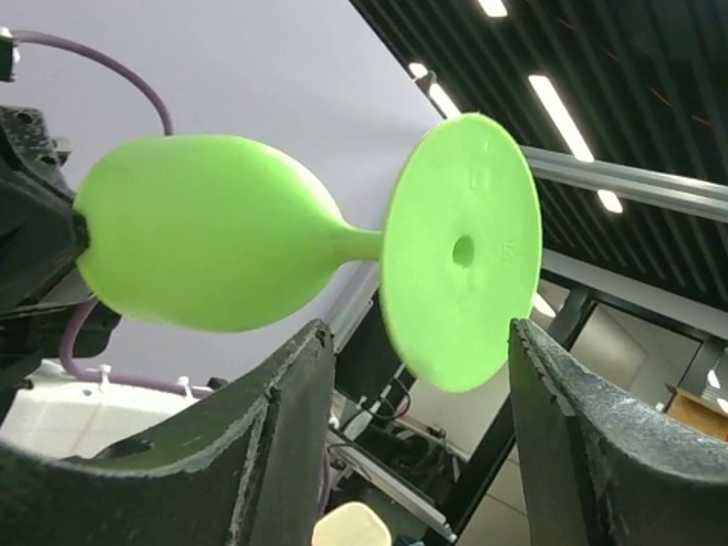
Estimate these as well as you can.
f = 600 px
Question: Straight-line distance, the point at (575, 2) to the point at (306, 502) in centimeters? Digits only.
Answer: 247

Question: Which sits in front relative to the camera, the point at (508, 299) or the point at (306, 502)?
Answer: point at (306, 502)

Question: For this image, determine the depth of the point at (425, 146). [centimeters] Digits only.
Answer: 13

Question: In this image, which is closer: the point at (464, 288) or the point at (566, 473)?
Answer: point at (566, 473)

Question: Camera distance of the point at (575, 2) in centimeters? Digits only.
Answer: 218

